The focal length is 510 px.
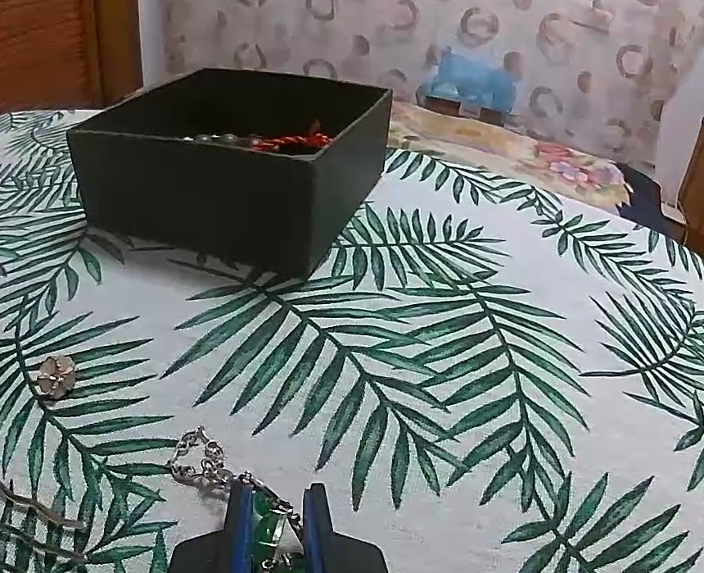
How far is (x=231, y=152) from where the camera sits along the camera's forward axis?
18.9cm

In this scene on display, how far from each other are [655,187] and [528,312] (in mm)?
1298

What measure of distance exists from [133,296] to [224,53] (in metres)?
2.22

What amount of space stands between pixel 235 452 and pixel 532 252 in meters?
0.19

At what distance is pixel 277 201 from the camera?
0.645 feet

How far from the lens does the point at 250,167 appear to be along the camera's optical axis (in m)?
0.19

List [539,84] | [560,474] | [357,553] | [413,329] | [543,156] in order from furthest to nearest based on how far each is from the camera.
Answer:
[539,84] → [543,156] → [413,329] → [560,474] → [357,553]

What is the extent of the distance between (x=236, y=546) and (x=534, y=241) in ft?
0.78

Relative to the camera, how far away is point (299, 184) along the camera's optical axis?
189 millimetres

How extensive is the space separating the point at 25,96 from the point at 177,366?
1232mm

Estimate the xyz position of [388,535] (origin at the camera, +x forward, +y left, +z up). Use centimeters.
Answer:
(13.0, -1.2, -6.9)

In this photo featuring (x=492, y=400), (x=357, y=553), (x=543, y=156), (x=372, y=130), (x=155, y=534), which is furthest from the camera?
(x=543, y=156)

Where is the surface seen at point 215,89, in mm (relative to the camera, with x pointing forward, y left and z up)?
(305, 83, 131)

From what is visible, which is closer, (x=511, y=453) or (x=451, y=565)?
(x=451, y=565)

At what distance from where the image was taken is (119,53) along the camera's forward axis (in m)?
1.30

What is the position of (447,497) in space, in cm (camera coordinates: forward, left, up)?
(14.2, -3.1, -6.2)

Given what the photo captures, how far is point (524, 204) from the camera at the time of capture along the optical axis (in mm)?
310

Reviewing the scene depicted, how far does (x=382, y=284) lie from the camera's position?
0.22m

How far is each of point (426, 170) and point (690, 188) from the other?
2015 millimetres

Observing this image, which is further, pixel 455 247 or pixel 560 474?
pixel 455 247

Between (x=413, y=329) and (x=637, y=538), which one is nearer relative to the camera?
(x=637, y=538)

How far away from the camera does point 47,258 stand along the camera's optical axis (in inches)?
8.63

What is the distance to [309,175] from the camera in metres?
0.19
